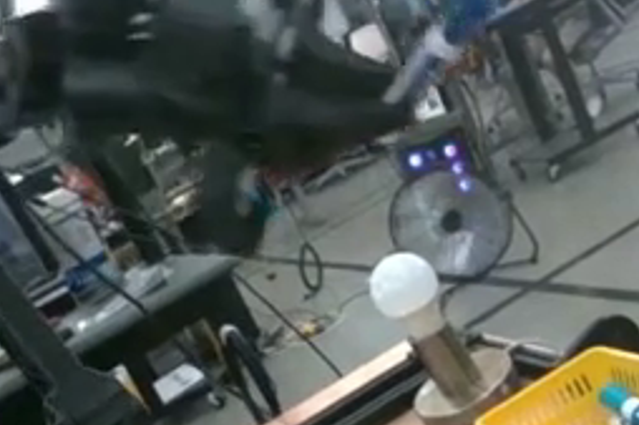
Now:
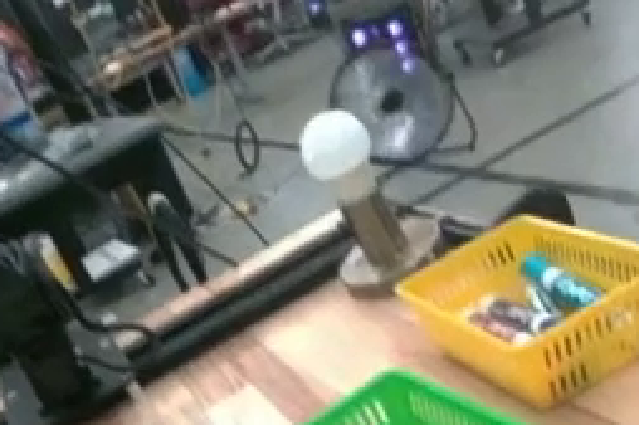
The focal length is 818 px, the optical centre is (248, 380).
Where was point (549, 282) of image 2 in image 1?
[630, 413]
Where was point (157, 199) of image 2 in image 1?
[228, 330]
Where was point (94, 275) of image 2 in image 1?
[165, 398]
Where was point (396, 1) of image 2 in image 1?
[449, 125]
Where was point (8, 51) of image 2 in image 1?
[84, 197]
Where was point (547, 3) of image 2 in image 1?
[599, 119]
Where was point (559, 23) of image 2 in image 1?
[613, 137]
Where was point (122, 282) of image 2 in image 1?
[192, 404]
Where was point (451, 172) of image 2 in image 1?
[514, 285]
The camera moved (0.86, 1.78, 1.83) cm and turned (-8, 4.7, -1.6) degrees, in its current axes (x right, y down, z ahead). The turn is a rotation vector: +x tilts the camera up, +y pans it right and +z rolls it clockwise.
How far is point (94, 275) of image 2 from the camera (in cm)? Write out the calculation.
Same point in image 1: (165, 398)
Lens distortion: small
With the camera's turn undone = (165, 398) rotated by (8, -4.7, 1.6) degrees = (97, 279)
Disparity in y = 279 - 275 = 4 px, too small to triangulate
Depth by eye ≈ 357.4 cm
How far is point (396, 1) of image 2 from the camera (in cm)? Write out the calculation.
Same point in image 1: (449, 125)
Lens distortion: small
With the camera's turn undone = (449, 125) rotated by (8, -4.7, 1.6) degrees = (397, 4)
Disparity in y = 4 - 1 = 3 px, too small to triangulate
Depth by eye ≈ 403.1 cm
